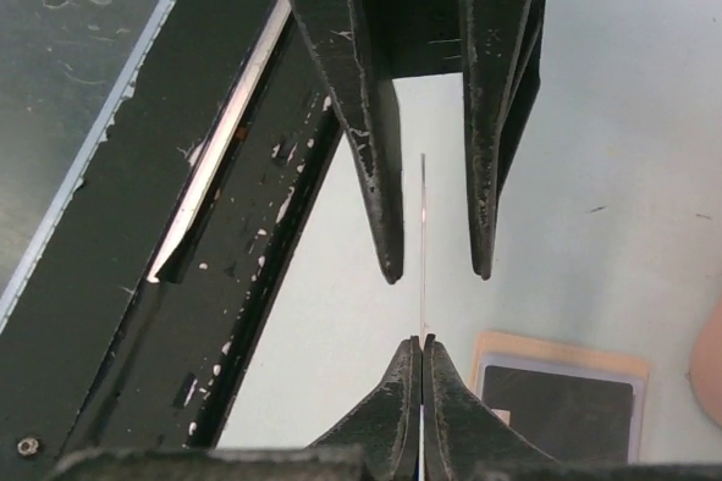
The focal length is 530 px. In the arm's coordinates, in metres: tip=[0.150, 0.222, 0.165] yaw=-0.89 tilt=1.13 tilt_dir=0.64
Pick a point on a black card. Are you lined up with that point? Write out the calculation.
Black card: at (558, 413)
Where the gripper would land, going straight down: (399, 386)
Error right in the image ≈ 0.088 m
Error up in the image ≈ -0.014 m
Image right, in the arm's axes = (cos(yaw), sin(yaw)) = (cos(-0.89), sin(-0.89)) = (0.629, -0.777)
Image up, in the arm's axes = (-sin(yaw), cos(yaw)) = (0.777, 0.629)
Move = error right × image right + error up × image up = 0.088 × (0.629, -0.777) + (-0.014) × (0.777, 0.629) = (0.044, -0.077) m
Goal = tip + move = (0.150, 0.222) + (0.044, -0.077) = (0.194, 0.145) m
Distance to move = √(0.044² + (-0.077)²) = 0.089 m
Lined up (within 0.02 m)? 0.089 ≥ 0.02, so no
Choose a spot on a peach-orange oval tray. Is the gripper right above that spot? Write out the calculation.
Peach-orange oval tray: at (721, 320)
Where the gripper would land, going straight down: (399, 386)
Error right in the image ≈ 0.183 m
Error up in the image ≈ 0.038 m
Image right, in the arm's axes = (cos(yaw), sin(yaw)) = (cos(-0.89), sin(-0.89)) = (0.629, -0.777)
Image up, in the arm's axes = (-sin(yaw), cos(yaw)) = (0.777, 0.629)
Move = error right × image right + error up × image up = 0.183 × (0.629, -0.777) + 0.038 × (0.777, 0.629) = (0.145, -0.118) m
Goal = tip + move = (0.150, 0.222) + (0.145, -0.118) = (0.295, 0.104) m
Distance to move = √(0.145² + (-0.118)²) = 0.187 m
Lined up (within 0.02 m)? 0.187 ≥ 0.02, so no
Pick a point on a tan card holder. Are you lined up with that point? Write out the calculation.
Tan card holder: at (626, 363)
Where the gripper would land, going straight down: (399, 386)
Error right in the image ≈ 0.133 m
Error up in the image ≈ 0.015 m
Image right, in the arm's axes = (cos(yaw), sin(yaw)) = (cos(-0.89), sin(-0.89)) = (0.629, -0.777)
Image up, in the arm's axes = (-sin(yaw), cos(yaw)) = (0.777, 0.629)
Move = error right × image right + error up × image up = 0.133 × (0.629, -0.777) + 0.015 × (0.777, 0.629) = (0.095, -0.094) m
Goal = tip + move = (0.150, 0.222) + (0.095, -0.094) = (0.245, 0.128) m
Distance to move = √(0.095² + (-0.094)²) = 0.134 m
Lined up (within 0.02 m)? 0.134 ≥ 0.02, so no
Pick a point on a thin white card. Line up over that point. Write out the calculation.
Thin white card: at (424, 244)
Where the gripper would land, going straight down: (399, 386)
Error right in the image ≈ 0.014 m
Error up in the image ≈ 0.085 m
Image right, in the arm's axes = (cos(yaw), sin(yaw)) = (cos(-0.89), sin(-0.89)) = (0.629, -0.777)
Image up, in the arm's axes = (-sin(yaw), cos(yaw)) = (0.777, 0.629)
Move = error right × image right + error up × image up = 0.014 × (0.629, -0.777) + 0.085 × (0.777, 0.629) = (0.075, 0.043) m
Goal = tip + move = (0.150, 0.222) + (0.075, 0.043) = (0.225, 0.265) m
Distance to move = √(0.075² + 0.043²) = 0.086 m
Lined up before the move (within 0.02 m)? 0.086 ≥ 0.02, so no
